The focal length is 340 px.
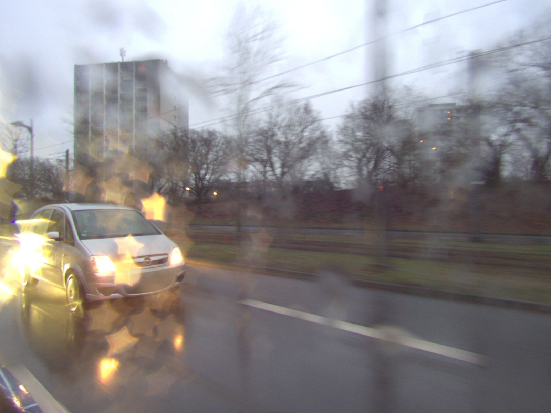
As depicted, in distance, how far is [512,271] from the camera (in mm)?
7169

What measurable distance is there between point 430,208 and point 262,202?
63.9ft

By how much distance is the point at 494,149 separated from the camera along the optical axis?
33.1 metres

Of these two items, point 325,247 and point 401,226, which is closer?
point 325,247

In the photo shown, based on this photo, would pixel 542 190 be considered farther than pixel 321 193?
No

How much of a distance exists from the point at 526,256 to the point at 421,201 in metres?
21.4

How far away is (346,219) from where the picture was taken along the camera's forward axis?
3079cm

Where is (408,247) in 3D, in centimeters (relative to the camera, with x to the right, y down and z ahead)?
(463, 139, 1192)

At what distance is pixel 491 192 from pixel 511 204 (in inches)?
99.1

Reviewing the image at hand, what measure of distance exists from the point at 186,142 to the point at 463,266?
4171cm

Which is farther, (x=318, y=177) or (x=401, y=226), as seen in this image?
(x=318, y=177)

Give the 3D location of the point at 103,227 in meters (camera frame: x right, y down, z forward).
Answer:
(-3.71, 0.45, 7.42)

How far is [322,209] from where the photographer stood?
34.6 m

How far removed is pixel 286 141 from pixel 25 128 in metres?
25.3

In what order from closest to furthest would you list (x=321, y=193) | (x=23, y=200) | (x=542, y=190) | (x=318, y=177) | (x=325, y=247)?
(x=325, y=247), (x=542, y=190), (x=321, y=193), (x=318, y=177), (x=23, y=200)

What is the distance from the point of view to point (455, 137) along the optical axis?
24064mm

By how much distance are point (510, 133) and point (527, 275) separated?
1256 inches

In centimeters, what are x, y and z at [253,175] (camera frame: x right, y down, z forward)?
(-271, -379, 4256)

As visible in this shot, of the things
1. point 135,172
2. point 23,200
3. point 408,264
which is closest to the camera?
point 408,264

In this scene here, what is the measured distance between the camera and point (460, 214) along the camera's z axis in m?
26.3

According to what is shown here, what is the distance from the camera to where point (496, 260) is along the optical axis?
852cm

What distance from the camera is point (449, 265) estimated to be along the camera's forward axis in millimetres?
8021

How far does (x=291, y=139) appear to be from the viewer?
119 ft
